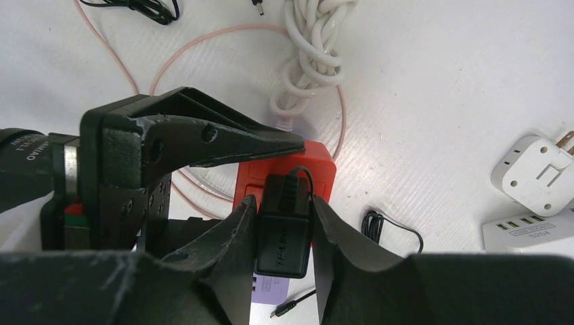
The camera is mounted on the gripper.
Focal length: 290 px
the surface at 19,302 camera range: 0.03 m
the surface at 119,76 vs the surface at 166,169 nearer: The surface at 166,169
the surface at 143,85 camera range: 0.26 m
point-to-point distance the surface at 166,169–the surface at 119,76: 0.20 m
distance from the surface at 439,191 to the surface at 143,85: 0.29 m
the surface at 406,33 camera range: 0.24 m
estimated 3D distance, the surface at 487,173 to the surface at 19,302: 0.32 m
